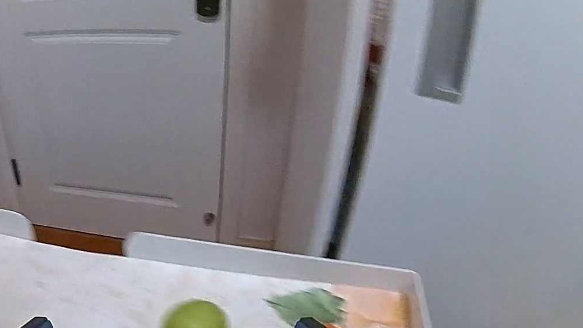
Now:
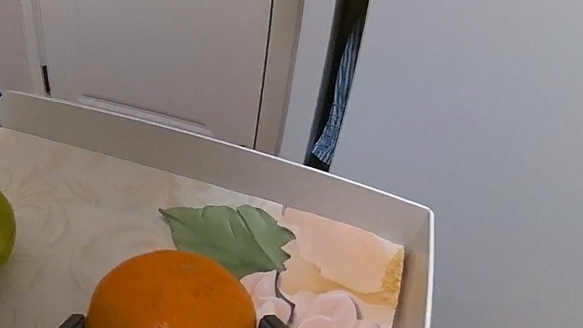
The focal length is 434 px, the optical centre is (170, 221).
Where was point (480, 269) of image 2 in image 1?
[440, 291]
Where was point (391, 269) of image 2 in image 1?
[397, 307]
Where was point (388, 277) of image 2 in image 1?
[397, 312]
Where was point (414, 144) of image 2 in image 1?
[393, 228]
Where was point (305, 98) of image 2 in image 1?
[326, 212]
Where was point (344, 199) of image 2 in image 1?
[367, 275]
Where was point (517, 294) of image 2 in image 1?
[468, 300]
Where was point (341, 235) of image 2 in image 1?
[368, 294]
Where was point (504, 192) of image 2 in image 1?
[450, 243]
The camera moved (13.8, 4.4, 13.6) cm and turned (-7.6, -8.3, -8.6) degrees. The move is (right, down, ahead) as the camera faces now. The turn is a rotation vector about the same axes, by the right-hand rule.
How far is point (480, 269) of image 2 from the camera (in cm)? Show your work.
Same point in image 1: (440, 291)
Lens distortion: too large to triangulate
Estimated depth ≈ 27.4 cm
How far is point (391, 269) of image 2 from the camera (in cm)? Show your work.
Same point in image 1: (397, 307)
Lens distortion: too large to triangulate
Estimated depth ≈ 19.4 cm
